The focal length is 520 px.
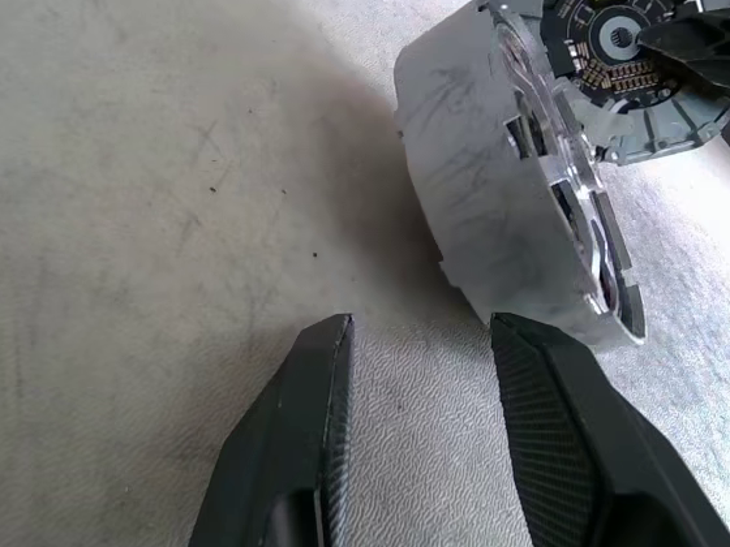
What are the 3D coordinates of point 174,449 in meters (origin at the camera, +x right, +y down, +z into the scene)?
(-0.026, 0.024, 0.069)

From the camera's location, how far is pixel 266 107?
0.121 meters

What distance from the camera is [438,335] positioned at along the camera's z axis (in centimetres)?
10.3

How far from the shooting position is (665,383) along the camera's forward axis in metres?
0.178

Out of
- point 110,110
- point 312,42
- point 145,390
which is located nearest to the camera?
point 145,390

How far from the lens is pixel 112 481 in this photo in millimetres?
65

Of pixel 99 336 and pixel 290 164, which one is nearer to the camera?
pixel 99 336

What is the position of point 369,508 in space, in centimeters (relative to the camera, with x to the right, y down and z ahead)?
(0.1, 3.6, 7.7)

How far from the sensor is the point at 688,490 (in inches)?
2.36

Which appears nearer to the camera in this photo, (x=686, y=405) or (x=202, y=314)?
(x=202, y=314)

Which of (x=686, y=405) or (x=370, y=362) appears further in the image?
(x=686, y=405)

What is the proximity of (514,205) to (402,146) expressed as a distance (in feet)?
0.174

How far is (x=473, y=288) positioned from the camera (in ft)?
0.363

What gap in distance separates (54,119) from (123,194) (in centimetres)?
1.8

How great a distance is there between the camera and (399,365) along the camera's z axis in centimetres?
9.5

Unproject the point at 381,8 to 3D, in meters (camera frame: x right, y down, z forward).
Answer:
(0.006, -0.094, 0.182)

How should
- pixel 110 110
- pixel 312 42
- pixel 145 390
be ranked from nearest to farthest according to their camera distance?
pixel 145 390
pixel 110 110
pixel 312 42

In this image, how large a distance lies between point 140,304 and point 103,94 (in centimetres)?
4.6

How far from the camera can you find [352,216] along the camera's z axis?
4.50 inches

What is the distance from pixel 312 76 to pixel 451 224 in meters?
0.057

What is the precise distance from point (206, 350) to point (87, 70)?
0.063 meters

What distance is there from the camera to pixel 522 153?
9.1cm
